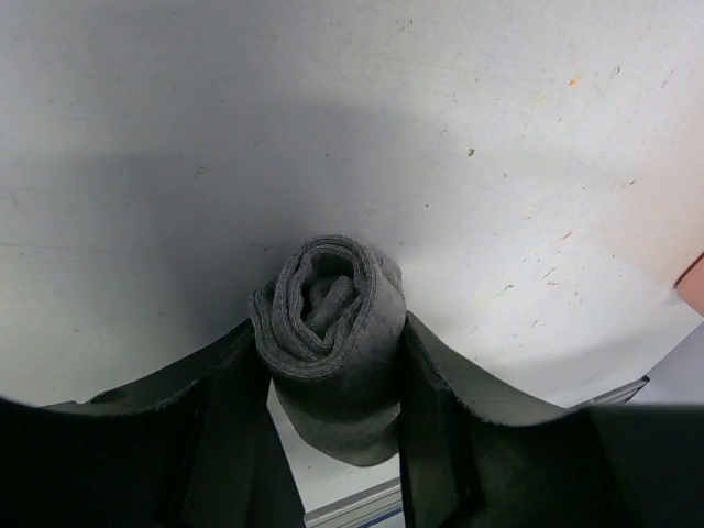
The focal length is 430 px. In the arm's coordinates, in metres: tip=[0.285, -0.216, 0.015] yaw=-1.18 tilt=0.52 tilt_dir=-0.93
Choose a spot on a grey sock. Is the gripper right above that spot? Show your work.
Grey sock: pixel (328, 319)
Going straight down, the gripper lands at: (333, 317)
Error right in the image ≈ -0.010 m
Error up in the image ≈ 0.023 m
Image right, in the arm's axes = (cos(yaw), sin(yaw)) = (cos(-1.18), sin(-1.18)) = (0.381, -0.925)
Image up, in the arm's axes = (-sin(yaw), cos(yaw)) = (0.925, 0.381)
Move = error right * image right + error up * image up = -0.010 * (0.381, -0.925) + 0.023 * (0.925, 0.381) = (0.017, 0.018) m
New position = tip + move = (0.285, -0.216) + (0.017, 0.018) = (0.302, -0.198) m
Length of the move = sqrt(0.017^2 + 0.018^2) = 0.025 m
Lined up (within 0.02 m)? 0.025 >= 0.02, so no
